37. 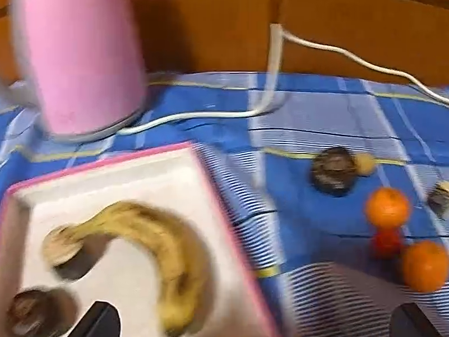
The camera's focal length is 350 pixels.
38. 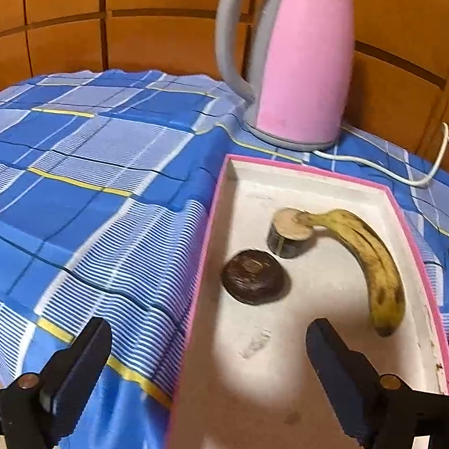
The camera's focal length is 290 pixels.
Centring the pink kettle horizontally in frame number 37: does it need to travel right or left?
right
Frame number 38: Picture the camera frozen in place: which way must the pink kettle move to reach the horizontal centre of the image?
left
